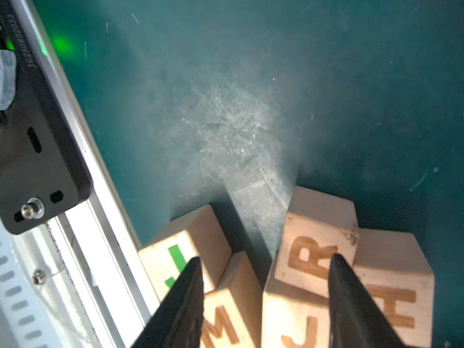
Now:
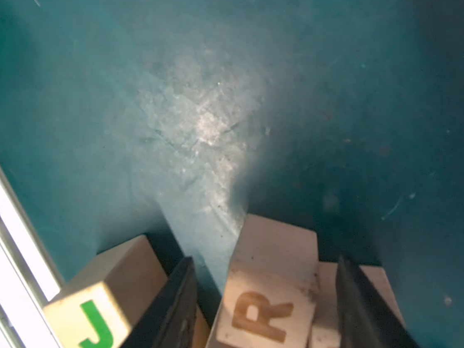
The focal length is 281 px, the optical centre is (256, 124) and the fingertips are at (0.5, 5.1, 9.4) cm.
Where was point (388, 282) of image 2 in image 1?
[417, 245]
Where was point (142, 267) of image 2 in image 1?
[209, 228]
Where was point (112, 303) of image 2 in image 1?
[192, 247]
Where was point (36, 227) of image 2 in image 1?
[122, 199]
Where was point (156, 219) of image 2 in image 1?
[219, 191]
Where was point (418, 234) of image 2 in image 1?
[442, 203]
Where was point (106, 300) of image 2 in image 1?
[188, 245]
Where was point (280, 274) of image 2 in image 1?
[326, 222]
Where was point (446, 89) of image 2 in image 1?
[461, 79]
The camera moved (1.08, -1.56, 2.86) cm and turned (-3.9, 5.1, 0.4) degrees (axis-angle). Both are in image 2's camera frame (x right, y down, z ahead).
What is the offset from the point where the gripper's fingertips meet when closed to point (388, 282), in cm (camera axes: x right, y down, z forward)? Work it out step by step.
In image 1: (417, 245)
Lens distortion: small
Without the rotation = (417, 245) rotated by (3.9, -5.1, -0.4) degrees = (382, 217)
Parallax in y = 217 - 282 = -65 px
Pixels from centre = 217 - 124 = 93 px
Depth = (focal length * move down - pixels from centre * move ahead) / parallax = (281 * (-1.56) - 93 * 2.86) / (-65) = (-438.36 - 265.98) / (-65) = -704.34 / (-65) = 10.8 cm
Right of the camera ≈ 5.1 cm
Down from the camera ≈ 5.7 cm
Offset = (right, down, depth) - fingertips = (5.1, 5.7, 10.8) - (0.5, 5.1, 9.4) = (4.6, 0.6, 1.4) cm
Between the fingers? maybe
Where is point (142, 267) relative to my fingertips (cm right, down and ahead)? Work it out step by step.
In image 1: (209, 228)
Lens distortion: small
Without the rotation = (209, 228) rotated by (3.9, -5.1, -0.4) degrees = (185, 209)
Parallax in y = 209 - 267 = -58 px
Pixels from centre = 209 - 124 = 85 px
Depth = (focal length * move down - pixels from centre * move ahead) / parallax = (281 * (-1.56) - 85 * 2.86) / (-58) = (-438.36 - 243.1) / (-58) = -681.46 / (-58) = 11.7 cm
Right of the camera ≈ -4.8 cm
Down from the camera ≈ 5.5 cm
Offset = (right, down, depth) - fingertips = (-4.8, 5.5, 11.7) - (0.5, 5.1, 9.4) = (-5.3, 0.4, 2.3) cm
Between the fingers? no
